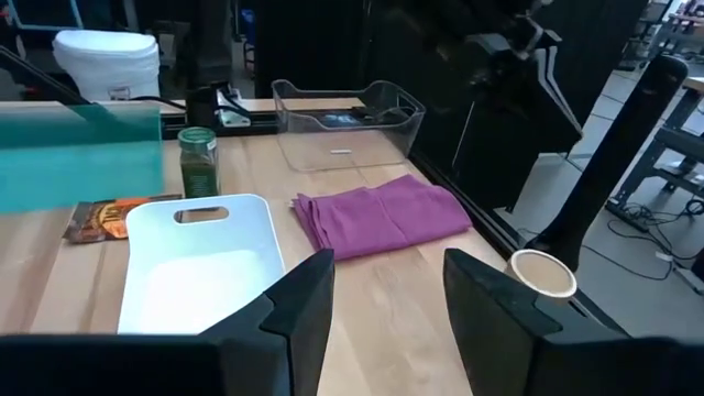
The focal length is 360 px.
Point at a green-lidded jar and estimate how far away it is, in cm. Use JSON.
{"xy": [196, 138], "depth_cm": 44.3}
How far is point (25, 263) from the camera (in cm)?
38.3
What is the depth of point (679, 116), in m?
2.118
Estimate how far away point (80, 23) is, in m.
2.064
